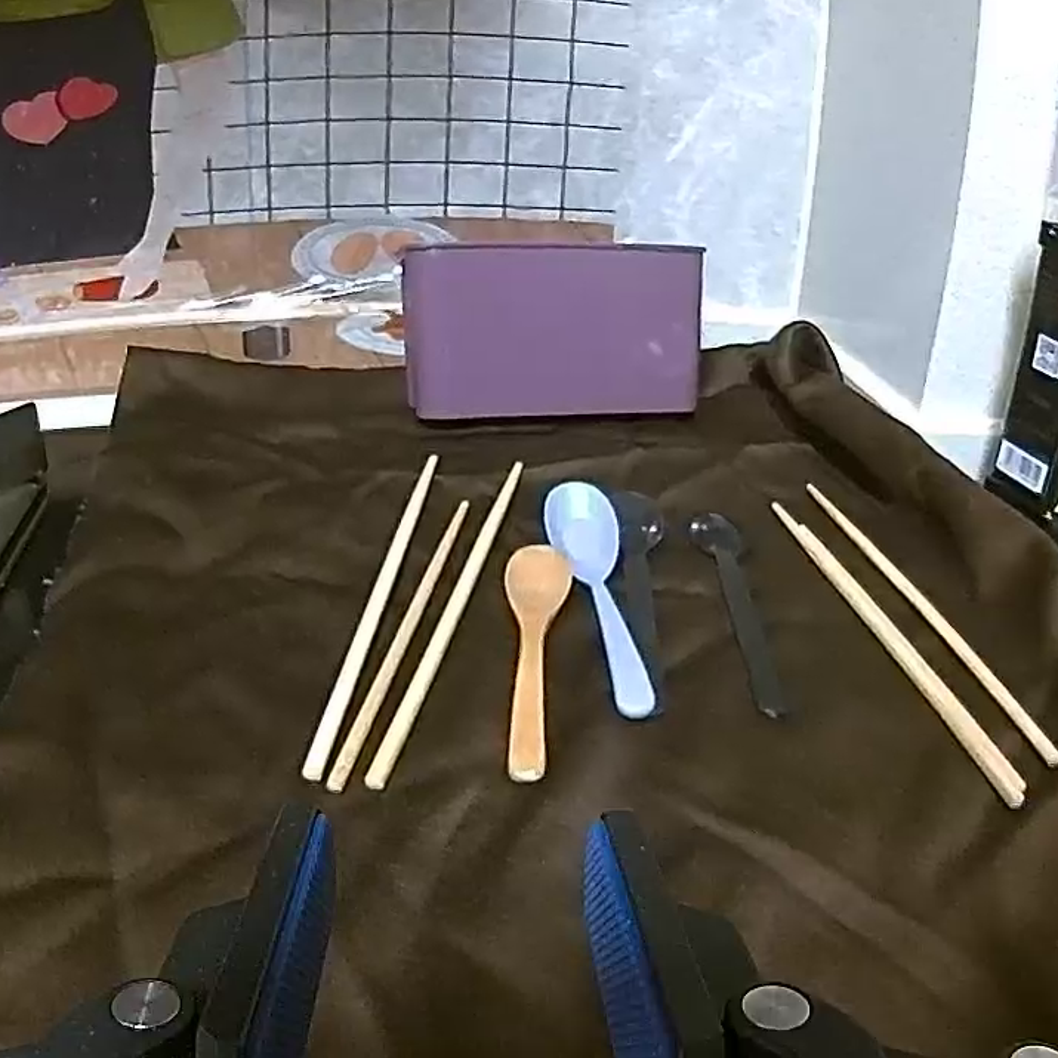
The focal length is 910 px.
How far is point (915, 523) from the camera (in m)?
0.45
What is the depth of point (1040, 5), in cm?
34.5
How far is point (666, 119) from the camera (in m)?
0.56
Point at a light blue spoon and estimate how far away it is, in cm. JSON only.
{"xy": [585, 531], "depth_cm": 43.0}
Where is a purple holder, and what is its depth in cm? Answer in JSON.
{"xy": [520, 330], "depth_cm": 52.4}
